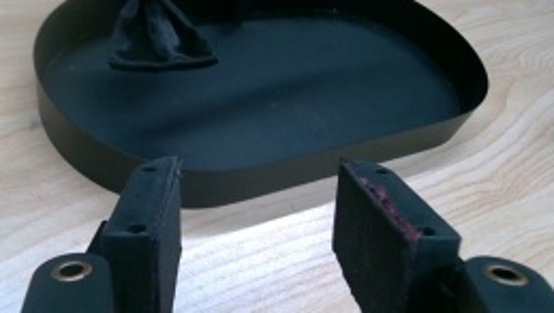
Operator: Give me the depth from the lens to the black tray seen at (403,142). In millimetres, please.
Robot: Roughly 277 mm.
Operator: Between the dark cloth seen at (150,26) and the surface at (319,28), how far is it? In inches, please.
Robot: It comes to 7.7 in.
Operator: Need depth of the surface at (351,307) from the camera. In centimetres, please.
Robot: I'd estimate 21.3 cm.
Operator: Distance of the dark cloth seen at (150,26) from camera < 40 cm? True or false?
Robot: true
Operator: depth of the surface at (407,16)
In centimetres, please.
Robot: I'd say 38.2 cm.
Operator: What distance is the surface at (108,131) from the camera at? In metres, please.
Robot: Around 0.234 m.
